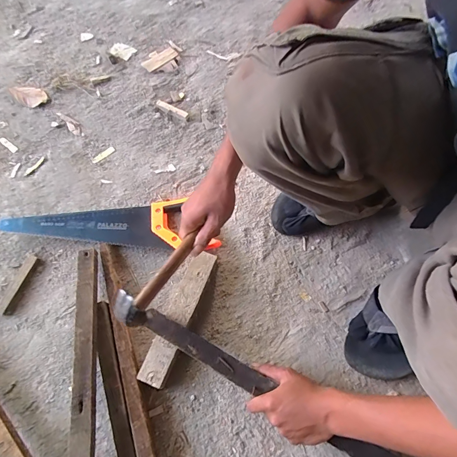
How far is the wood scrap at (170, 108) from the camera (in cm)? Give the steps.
Endpoints: (155, 103), (188, 117)
True size ≈ 8.7 cm
Size in pixels = sqrt((188 - 155)^2 + (117 - 103)^2) = 36 px
Focal length ≈ 320 px
Depth = focal length * true size / size in pixels = 320 * 8.7 / 36 = 77.3 cm
